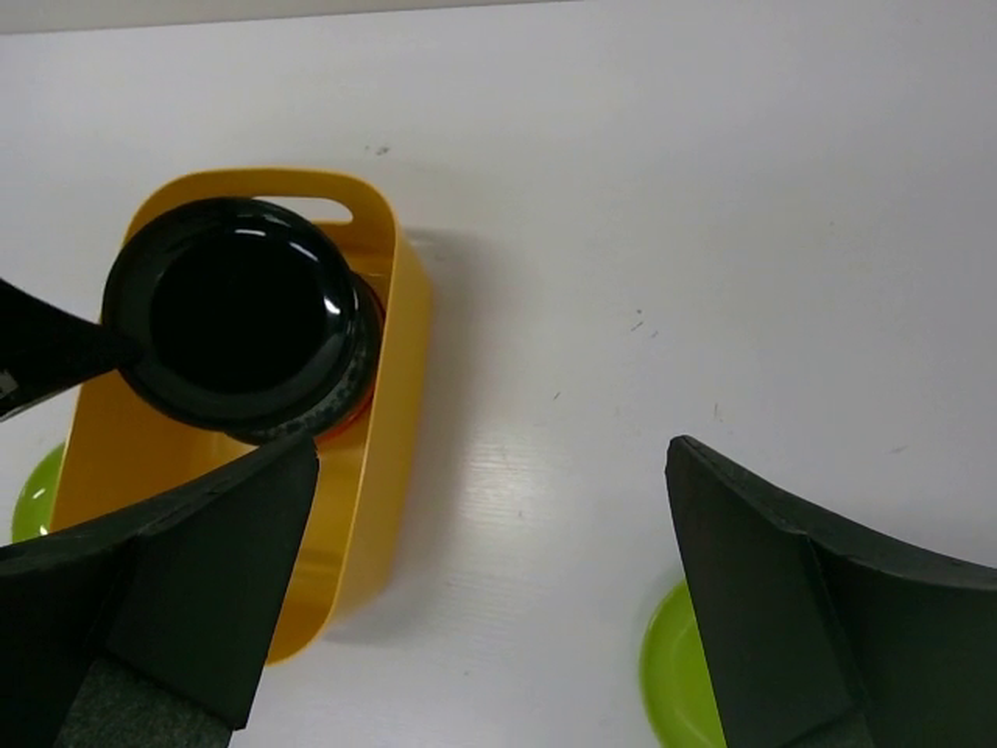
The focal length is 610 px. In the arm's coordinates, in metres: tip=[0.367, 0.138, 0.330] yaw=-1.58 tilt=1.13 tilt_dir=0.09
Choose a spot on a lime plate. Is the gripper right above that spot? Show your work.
Lime plate: at (679, 702)
Going straight down, the gripper lands at: (591, 500)
Error right in the picture ≈ 0.055 m
Error up in the picture ≈ -0.130 m
Picture right, in the arm's axes = (cos(yaw), sin(yaw)) = (cos(-1.58), sin(-1.58)) = (-0.009, -1.000)
Picture up, in the arm's axes = (-sin(yaw), cos(yaw)) = (1.000, -0.009)
Move = error right × picture right + error up × picture up = 0.055 × (-0.009, -1.000) + (-0.130) × (1.000, -0.009) = (-0.130, -0.054) m
New position = tip + move = (0.367, 0.138) + (-0.130, -0.054) = (0.237, 0.084) m
Distance to move = √((-0.130)² + (-0.054)²) = 0.141 m
Lined up (within 0.02 m)? 0.141 ≥ 0.02, so no
